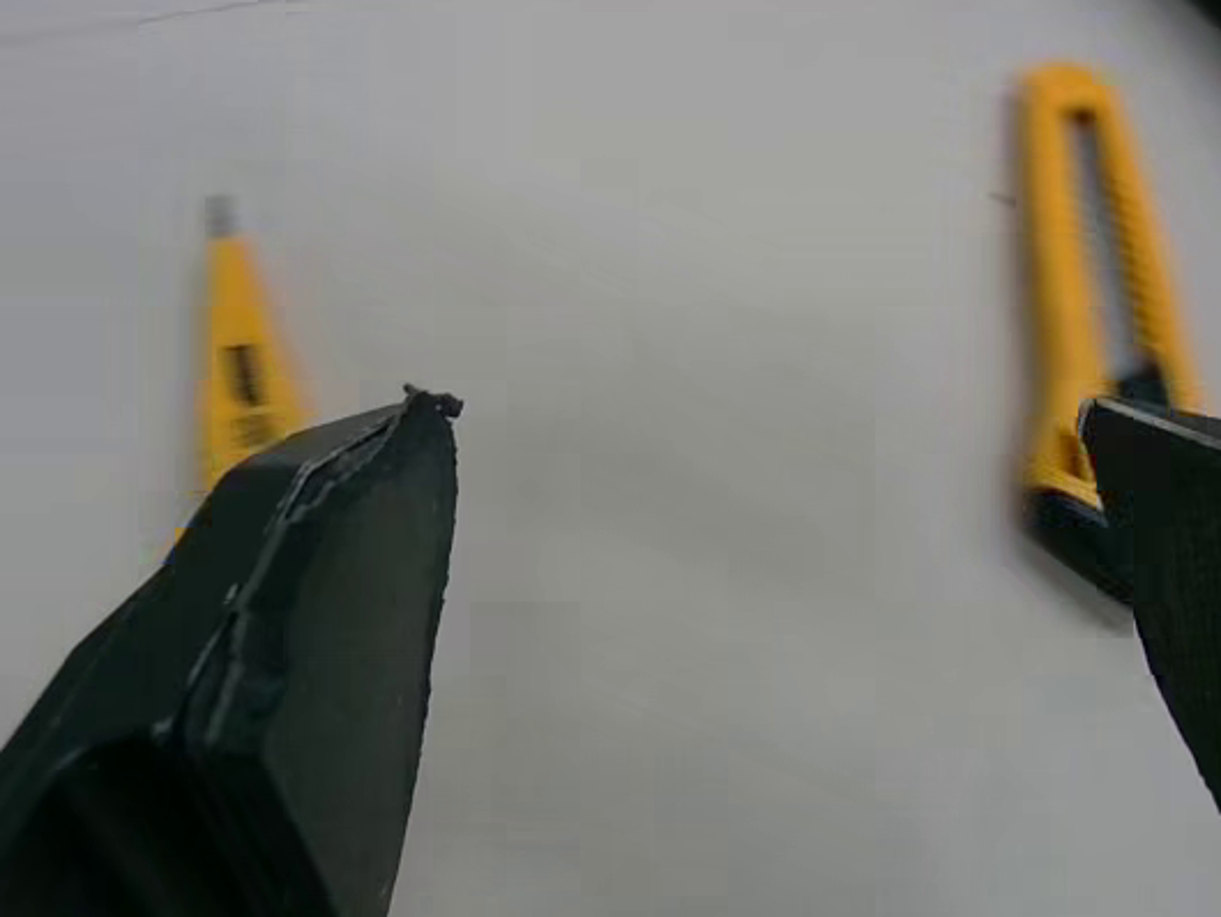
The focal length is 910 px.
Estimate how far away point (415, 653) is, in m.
0.082
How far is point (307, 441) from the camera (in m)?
0.078
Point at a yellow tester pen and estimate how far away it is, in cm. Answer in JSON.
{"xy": [1104, 300], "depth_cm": 19.3}
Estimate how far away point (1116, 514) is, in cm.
9.4
